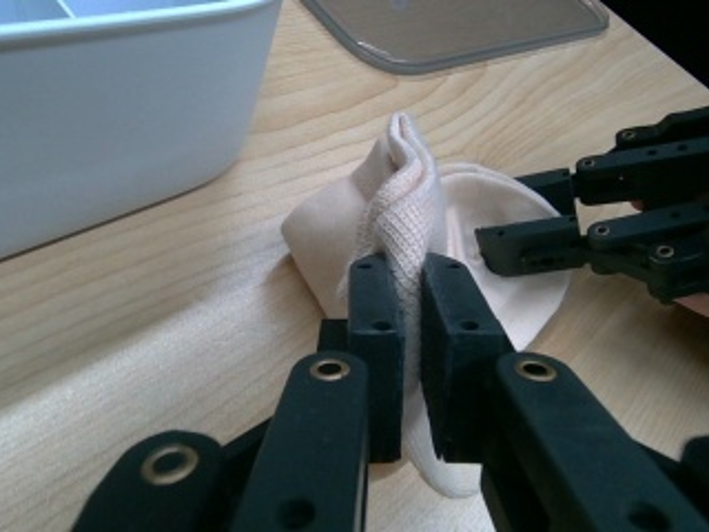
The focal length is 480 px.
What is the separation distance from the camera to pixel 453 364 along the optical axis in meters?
0.08

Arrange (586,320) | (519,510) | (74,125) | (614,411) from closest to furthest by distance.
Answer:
(519,510), (74,125), (614,411), (586,320)

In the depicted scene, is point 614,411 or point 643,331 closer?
point 614,411

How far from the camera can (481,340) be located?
7.5 cm

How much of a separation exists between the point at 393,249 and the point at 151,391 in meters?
0.09

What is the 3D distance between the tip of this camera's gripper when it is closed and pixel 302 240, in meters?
0.06

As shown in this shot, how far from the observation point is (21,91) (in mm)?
101

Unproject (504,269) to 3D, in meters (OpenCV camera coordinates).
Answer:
(0.061, 0.001, 0.195)

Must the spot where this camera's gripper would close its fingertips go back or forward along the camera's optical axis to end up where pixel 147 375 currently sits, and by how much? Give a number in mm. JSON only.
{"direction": "forward", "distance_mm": 28}

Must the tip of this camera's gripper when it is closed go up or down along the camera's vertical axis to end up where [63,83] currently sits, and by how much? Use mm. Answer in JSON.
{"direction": "up", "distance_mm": 48}

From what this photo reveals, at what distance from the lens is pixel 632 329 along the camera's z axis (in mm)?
225

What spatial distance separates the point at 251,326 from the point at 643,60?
444mm

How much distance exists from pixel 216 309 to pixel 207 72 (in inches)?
2.89

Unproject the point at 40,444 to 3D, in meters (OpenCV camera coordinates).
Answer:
(-0.081, 0.046, 0.124)

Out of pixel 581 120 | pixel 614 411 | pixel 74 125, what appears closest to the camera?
pixel 74 125

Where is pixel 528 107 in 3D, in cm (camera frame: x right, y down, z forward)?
(11.1, -10.1, 30.5)

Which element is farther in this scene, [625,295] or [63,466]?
[625,295]

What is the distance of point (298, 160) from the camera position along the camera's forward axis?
0.690 ft

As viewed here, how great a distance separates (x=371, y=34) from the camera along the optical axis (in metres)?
0.28

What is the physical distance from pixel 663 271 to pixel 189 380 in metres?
0.16

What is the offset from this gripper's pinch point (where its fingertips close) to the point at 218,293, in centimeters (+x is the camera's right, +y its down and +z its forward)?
(-5.6, 0.2, 5.0)

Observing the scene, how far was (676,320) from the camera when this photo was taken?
0.24 meters

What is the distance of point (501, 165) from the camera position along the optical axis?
26.0 centimetres

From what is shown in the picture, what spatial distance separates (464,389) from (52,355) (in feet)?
0.39

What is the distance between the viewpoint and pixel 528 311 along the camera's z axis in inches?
7.82

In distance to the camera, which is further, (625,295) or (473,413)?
(625,295)

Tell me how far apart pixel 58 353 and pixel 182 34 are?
0.09 m
